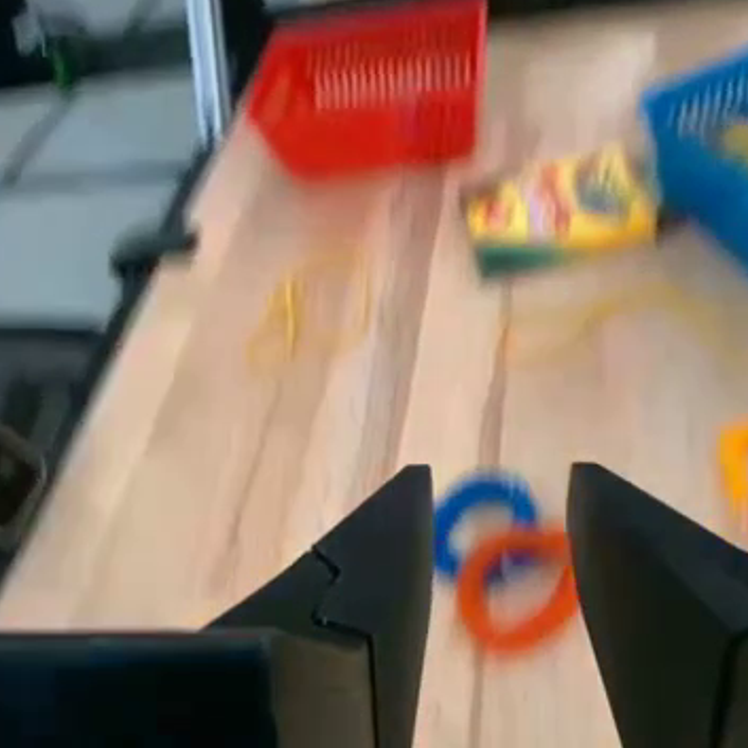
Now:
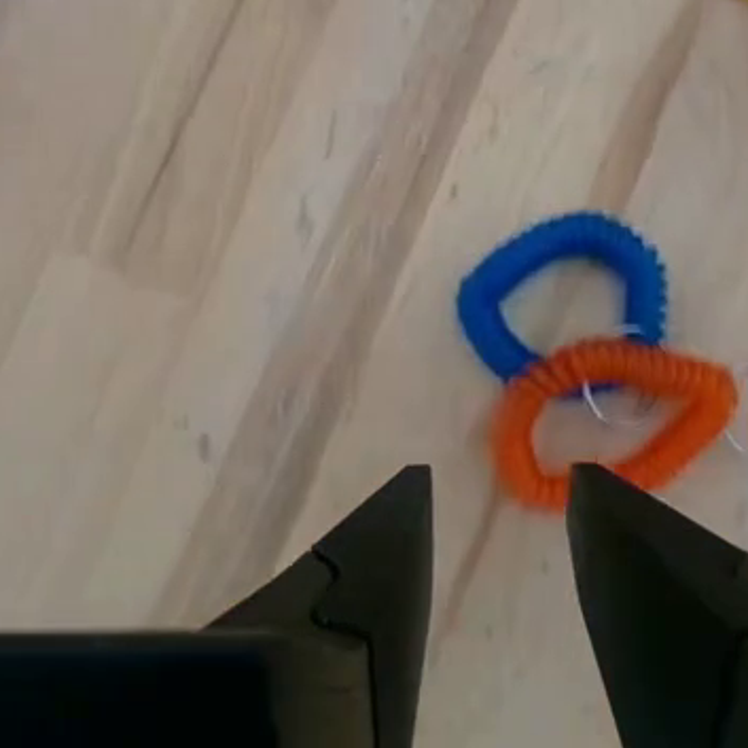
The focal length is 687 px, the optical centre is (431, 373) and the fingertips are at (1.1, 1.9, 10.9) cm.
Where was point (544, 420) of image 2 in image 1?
[491, 597]
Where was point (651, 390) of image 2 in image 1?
[544, 557]
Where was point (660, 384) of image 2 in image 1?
[547, 549]
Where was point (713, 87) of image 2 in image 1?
[523, 400]
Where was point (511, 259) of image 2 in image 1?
[443, 507]
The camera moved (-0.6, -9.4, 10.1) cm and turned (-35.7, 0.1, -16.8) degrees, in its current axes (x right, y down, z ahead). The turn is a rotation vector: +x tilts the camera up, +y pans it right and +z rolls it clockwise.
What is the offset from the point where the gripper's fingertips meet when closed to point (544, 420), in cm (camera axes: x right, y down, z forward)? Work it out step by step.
Same point in image 1: (491, 597)
Lens distortion: small
Without the rotation = (491, 597) rotated by (35.7, -0.1, 16.8) degrees = (487, 169)
Parallax in y = 169 − 420 = -251 px
Pixels from centre = 169 − 373 = -204 px
Depth = (focal length × move down − pixels from centre × move ahead) / parallax = (687 × (-9.4) − (-204) × 10.1) / (-251) = (-6457.8 − (-2060.4)) / (-251) = -4397.4 / (-251) = 17.5 cm
Right of the camera = (x − centre x) × depth / focal length = (544 − 431) × 17.5 / 687 = 2.9 cm
Down from the camera = (y − centre y) × depth / focal length = (420 − 373) × 17.5 / 687 = 1.2 cm
Offset = (right, down, depth) − fingertips = (2.9, 1.2, 17.5) − (1.1, 1.9, 10.9) = (1.8, -0.7, 6.6) cm
Between the fingers? no
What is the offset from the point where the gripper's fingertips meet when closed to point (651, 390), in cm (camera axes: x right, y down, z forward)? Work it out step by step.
Same point in image 1: (544, 557)
Lens distortion: small
Without the rotation = (544, 557) rotated by (35.7, -0.1, 16.8) degrees = (551, 146)
Parallax in y = 146 − 390 = -244 px
Pixels from centre = 146 − 373 = -227 px
Depth = (focal length × move down − pixels from centre × move ahead) / parallax = (687 × (-9.4) − (-227) × 10.1) / (-244) = (-6457.8 − (-2292.7)) / (-244) = -4165.1 / (-244) = 17.1 cm
Right of the camera = (x − centre x) × depth / focal length = (651 − 431) × 17.1 / 687 = 5.5 cm
Down from the camera = (y − centre y) × depth / focal length = (390 − 373) × 17.1 / 687 = 0.4 cm
Offset = (right, down, depth) − fingertips = (5.5, 0.4, 17.1) − (1.1, 1.9, 10.9) = (4.4, -1.5, 6.2) cm
Between the fingers? no
